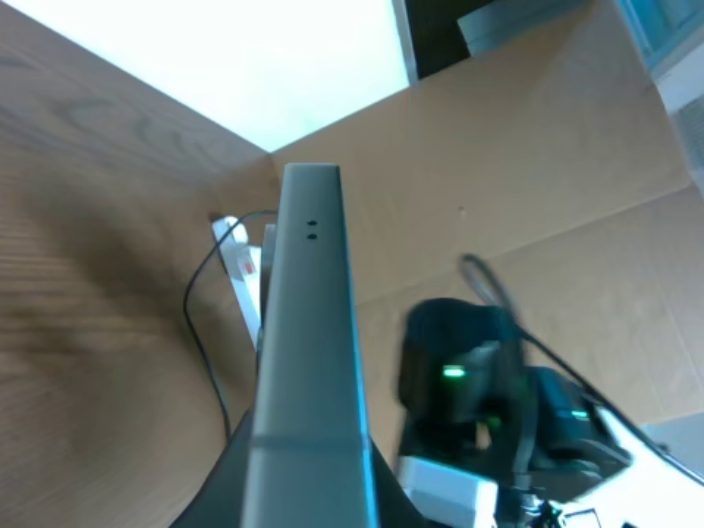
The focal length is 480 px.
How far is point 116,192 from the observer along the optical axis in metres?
0.500

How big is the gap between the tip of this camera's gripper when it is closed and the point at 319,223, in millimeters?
44

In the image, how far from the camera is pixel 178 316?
1.737 ft

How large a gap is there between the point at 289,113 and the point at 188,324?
22.43 inches

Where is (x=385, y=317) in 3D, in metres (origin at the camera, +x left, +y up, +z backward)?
(-0.069, -0.117, -1.052)

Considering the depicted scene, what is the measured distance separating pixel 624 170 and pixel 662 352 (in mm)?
351

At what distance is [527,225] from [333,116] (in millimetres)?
474

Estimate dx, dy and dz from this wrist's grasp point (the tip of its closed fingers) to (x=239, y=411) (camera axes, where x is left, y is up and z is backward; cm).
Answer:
(13.2, -15.0, -49.1)

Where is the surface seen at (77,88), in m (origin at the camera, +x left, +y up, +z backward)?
(0.300, 0.192, -0.495)

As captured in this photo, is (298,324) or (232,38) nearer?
(298,324)

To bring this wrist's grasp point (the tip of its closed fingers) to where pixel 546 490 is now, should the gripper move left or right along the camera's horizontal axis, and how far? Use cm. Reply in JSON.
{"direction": "right", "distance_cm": 13.4}

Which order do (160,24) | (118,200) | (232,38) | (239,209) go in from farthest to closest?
1. (239,209)
2. (232,38)
3. (160,24)
4. (118,200)

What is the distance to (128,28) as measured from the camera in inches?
21.49

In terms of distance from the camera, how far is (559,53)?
0.983m

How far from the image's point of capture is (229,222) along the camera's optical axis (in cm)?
69.4

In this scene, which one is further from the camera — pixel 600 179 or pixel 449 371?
pixel 600 179

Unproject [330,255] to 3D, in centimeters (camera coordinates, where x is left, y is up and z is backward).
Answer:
(0.5, 0.2, -9.8)

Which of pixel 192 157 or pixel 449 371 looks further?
pixel 192 157

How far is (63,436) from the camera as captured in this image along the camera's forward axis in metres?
0.333

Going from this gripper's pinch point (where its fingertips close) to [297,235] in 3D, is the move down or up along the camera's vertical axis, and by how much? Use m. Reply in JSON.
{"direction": "up", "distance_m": 0.040}

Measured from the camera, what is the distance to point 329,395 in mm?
73

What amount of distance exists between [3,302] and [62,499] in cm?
14.5

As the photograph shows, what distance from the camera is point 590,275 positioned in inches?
37.90

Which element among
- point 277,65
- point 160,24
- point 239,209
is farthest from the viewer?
point 239,209

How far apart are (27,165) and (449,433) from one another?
401 mm

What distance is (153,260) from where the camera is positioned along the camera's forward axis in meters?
0.520

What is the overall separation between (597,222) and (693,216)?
158 mm
